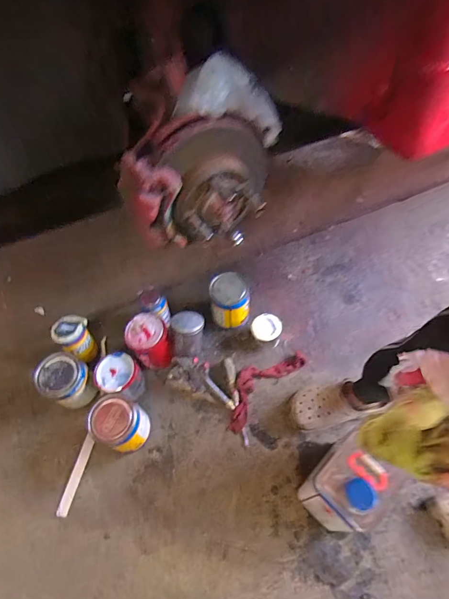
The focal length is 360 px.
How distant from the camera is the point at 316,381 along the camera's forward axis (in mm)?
938

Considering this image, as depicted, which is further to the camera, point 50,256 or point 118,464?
point 50,256

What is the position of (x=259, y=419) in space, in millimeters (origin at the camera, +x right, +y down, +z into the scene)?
(88, 300, 886)

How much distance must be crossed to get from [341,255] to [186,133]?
80.2cm

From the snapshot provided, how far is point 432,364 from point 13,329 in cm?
132.4

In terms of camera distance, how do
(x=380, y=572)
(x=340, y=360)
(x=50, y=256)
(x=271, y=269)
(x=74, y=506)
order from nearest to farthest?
1. (x=380, y=572)
2. (x=74, y=506)
3. (x=340, y=360)
4. (x=271, y=269)
5. (x=50, y=256)

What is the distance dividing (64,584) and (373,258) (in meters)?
1.181

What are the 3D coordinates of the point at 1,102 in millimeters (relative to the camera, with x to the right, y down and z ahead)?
(-331, -292, 534)

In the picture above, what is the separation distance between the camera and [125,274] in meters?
1.428

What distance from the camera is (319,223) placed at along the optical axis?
154.0 centimetres

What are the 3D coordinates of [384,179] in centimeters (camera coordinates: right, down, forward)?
(74.5, -55.8, 164.5)

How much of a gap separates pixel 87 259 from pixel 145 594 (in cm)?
102.8

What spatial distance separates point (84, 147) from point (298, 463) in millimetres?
824

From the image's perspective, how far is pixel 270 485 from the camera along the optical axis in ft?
2.670

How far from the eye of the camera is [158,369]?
972 mm

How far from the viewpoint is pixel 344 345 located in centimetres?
100.3

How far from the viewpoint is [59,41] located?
17.68 inches

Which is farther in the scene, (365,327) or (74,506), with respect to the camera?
(365,327)

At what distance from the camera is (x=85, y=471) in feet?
2.768

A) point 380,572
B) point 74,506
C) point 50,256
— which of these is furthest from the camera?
point 50,256

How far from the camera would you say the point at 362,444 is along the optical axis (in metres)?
0.386

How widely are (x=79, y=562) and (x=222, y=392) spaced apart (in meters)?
0.463
